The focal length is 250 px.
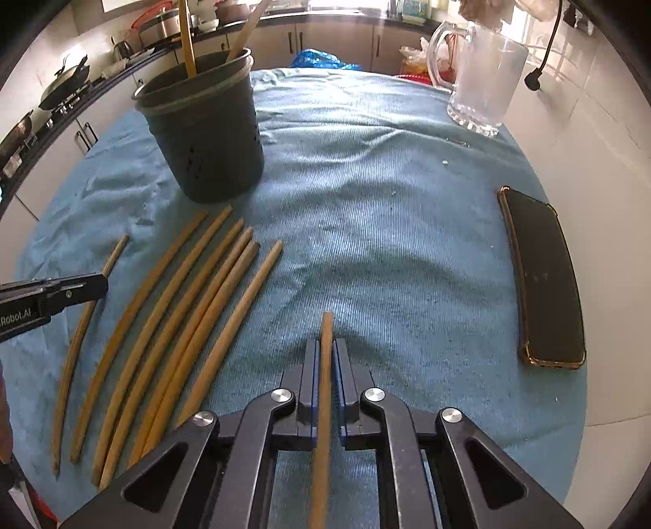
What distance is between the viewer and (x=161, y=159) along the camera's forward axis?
0.208 meters

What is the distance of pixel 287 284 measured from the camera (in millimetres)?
144

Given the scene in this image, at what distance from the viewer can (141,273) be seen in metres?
0.149

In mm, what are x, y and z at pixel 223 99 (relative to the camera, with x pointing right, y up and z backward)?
(-56, 104, -108)

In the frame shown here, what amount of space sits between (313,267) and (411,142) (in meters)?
0.168

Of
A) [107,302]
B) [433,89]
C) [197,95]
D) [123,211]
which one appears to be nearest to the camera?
[197,95]

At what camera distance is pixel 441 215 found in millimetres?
167

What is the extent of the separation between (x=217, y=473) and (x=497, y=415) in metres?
0.149

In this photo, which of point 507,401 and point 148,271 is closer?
point 507,401

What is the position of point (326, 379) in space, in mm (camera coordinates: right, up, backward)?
(3, -45, -109)

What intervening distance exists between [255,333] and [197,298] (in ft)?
0.147

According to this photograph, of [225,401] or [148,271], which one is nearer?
[225,401]

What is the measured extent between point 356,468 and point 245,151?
8.10 inches

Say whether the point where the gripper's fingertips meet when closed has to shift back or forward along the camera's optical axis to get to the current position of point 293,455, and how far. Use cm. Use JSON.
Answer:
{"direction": "back", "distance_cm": 2.6}

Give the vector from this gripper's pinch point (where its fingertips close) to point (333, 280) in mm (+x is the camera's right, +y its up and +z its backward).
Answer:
(6, 36, -16)

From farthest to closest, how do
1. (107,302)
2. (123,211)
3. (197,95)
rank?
(123,211) → (107,302) → (197,95)

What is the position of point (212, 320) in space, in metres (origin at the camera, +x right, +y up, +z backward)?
(-0.062, -0.023, -0.132)

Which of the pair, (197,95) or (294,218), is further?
(294,218)

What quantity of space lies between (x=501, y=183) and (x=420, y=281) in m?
0.163

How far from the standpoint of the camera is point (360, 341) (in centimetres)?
13.0

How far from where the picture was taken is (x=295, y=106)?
0.241 m

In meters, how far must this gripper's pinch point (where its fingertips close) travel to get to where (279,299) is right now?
0.037

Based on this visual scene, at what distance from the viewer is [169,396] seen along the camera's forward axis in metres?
0.110

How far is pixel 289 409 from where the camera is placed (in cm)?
7.0

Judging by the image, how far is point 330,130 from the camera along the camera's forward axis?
212 millimetres

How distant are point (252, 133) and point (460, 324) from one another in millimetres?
186

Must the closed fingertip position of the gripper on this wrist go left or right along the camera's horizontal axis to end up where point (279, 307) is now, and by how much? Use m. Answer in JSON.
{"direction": "left", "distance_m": 0.024}
